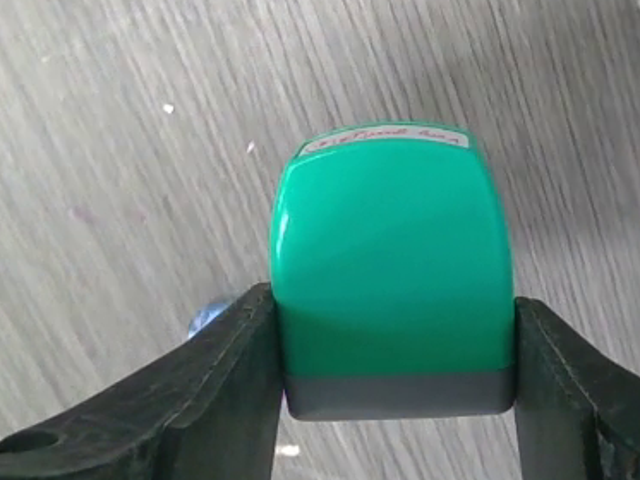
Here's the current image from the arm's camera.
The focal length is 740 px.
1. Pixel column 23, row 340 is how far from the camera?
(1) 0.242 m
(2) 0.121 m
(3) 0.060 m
1
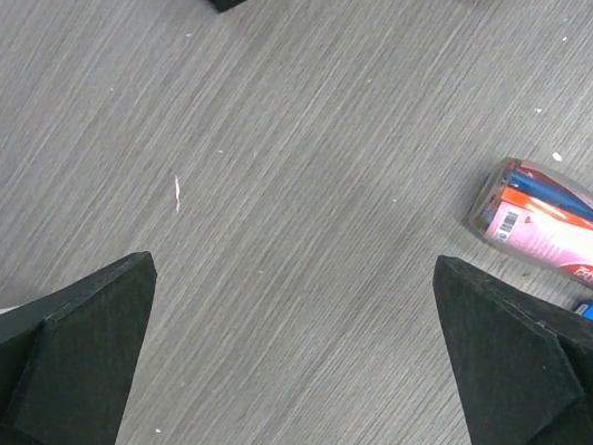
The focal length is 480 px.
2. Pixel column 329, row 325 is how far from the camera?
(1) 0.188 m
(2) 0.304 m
2
